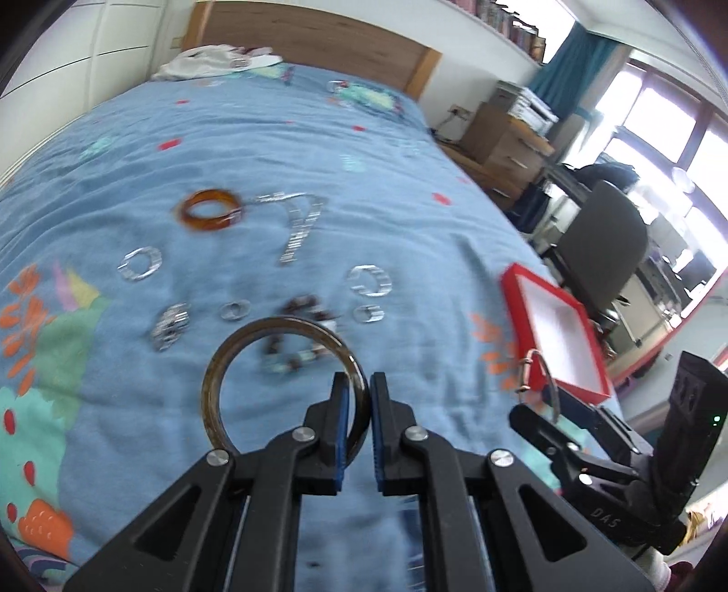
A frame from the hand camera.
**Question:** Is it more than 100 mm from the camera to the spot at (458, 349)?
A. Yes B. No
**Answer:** A

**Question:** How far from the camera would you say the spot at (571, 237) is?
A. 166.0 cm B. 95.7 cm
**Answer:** B

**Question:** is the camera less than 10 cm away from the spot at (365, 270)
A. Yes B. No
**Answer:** B

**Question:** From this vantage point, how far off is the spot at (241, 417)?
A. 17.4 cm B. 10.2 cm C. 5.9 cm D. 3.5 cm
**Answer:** A

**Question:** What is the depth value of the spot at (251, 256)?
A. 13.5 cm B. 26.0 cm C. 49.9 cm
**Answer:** B

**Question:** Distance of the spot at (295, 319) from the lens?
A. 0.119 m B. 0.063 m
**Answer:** A

